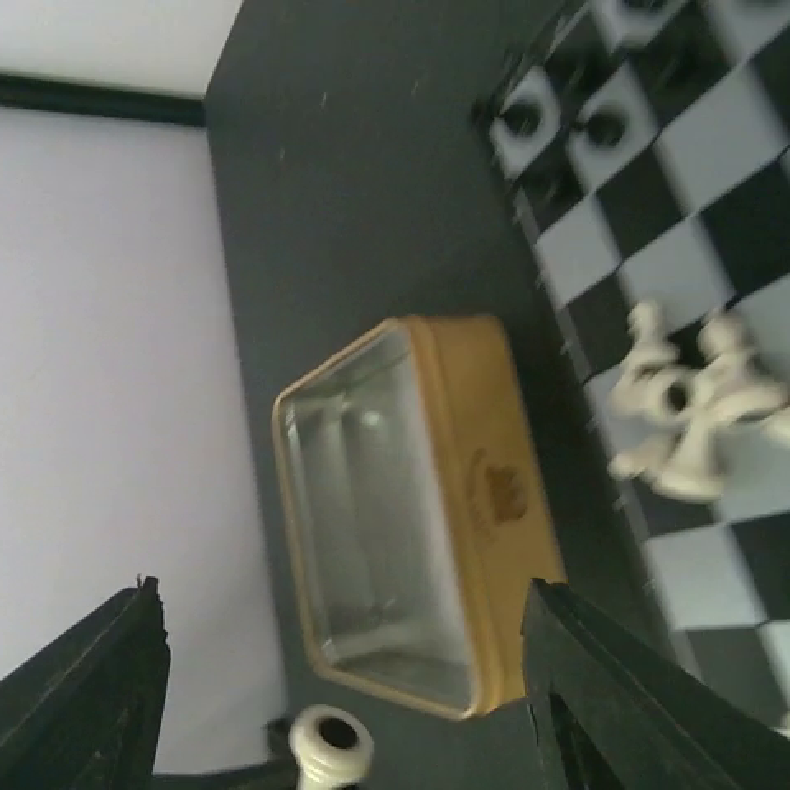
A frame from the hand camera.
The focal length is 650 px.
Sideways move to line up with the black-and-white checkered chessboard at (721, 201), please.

Looks like 11.8cm to the right.

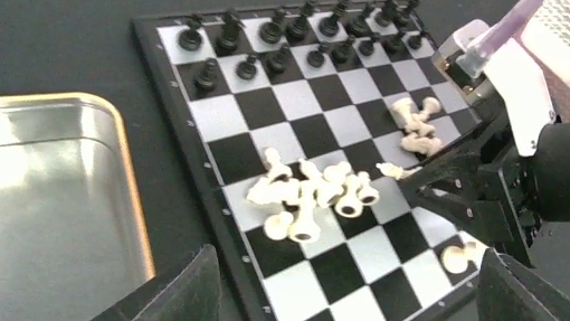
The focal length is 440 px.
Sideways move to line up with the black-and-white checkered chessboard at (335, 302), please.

Looks like 1.0cm to the left.

